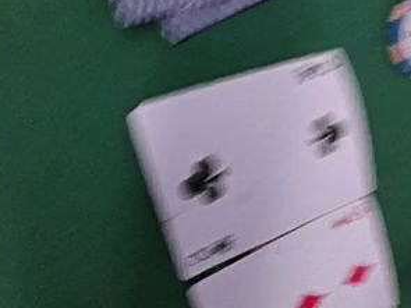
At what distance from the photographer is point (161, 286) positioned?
0.515 ft

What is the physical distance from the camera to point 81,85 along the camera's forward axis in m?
0.142

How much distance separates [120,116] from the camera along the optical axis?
5.83 inches

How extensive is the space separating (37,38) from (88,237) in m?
0.062

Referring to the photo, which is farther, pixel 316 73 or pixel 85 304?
pixel 316 73

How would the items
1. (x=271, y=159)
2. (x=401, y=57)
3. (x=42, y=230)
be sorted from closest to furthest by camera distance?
(x=42, y=230)
(x=271, y=159)
(x=401, y=57)

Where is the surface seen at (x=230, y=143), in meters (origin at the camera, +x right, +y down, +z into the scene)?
(0.009, -0.004, 0.163)

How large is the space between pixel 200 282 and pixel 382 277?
0.288ft

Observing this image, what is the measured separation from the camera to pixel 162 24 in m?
0.151

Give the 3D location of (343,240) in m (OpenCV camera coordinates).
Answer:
(0.055, 0.035, 0.185)

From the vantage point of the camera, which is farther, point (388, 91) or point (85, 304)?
point (388, 91)

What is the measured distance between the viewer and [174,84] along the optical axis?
0.155 meters

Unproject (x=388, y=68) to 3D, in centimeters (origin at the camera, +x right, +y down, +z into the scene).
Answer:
(7.8, -3.7, 19.1)

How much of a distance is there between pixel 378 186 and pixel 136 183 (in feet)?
0.344

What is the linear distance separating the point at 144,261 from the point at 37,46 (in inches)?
2.97

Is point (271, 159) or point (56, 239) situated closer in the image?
point (56, 239)

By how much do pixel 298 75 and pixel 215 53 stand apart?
3.4 centimetres

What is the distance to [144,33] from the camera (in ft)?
0.489

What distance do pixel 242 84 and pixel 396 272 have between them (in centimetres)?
11.5

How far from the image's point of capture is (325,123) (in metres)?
0.178

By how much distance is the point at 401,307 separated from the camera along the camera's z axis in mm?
206

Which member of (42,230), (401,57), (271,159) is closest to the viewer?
(42,230)

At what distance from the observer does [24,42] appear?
134mm
